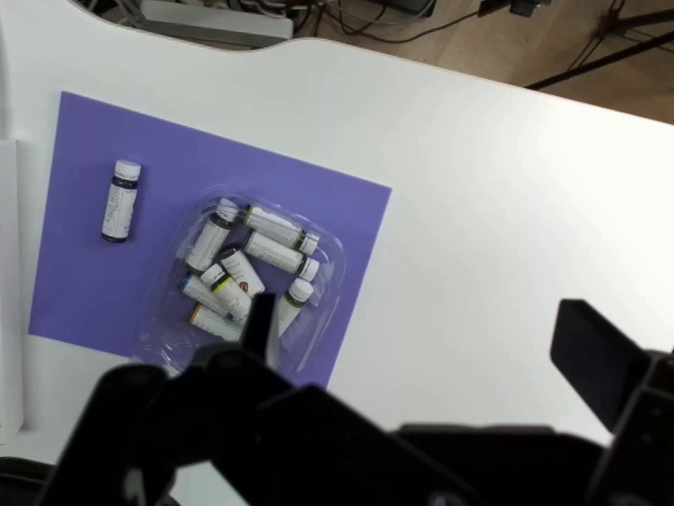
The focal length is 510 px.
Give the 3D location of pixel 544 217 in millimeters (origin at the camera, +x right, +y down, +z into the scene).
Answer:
(217, -37, 548)

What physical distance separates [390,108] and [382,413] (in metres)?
0.345

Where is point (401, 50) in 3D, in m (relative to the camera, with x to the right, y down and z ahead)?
(0.151, -0.478, 1.226)

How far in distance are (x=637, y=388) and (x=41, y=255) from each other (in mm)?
549

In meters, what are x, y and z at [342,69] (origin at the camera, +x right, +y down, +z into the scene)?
(0.005, -0.173, 0.486)

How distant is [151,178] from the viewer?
1.642ft

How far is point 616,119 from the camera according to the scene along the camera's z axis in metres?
0.522

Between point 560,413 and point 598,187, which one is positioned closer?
point 598,187

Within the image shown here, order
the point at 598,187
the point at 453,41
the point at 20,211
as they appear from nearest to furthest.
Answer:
the point at 20,211, the point at 598,187, the point at 453,41

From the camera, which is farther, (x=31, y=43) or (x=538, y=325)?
(x=538, y=325)

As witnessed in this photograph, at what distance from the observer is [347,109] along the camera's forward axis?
497mm

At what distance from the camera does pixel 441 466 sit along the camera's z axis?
0.081m

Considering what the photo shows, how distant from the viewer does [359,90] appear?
0.493m

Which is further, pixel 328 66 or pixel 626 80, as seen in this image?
pixel 626 80

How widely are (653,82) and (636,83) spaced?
45 millimetres

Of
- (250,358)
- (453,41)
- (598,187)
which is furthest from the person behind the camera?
(453,41)

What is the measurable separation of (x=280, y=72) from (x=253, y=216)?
13.7cm

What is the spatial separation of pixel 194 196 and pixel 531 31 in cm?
105.7

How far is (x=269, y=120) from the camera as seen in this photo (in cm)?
49.4

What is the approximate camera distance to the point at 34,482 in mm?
584

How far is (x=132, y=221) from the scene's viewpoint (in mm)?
512

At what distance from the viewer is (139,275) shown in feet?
1.739

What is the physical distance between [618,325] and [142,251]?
0.533 m
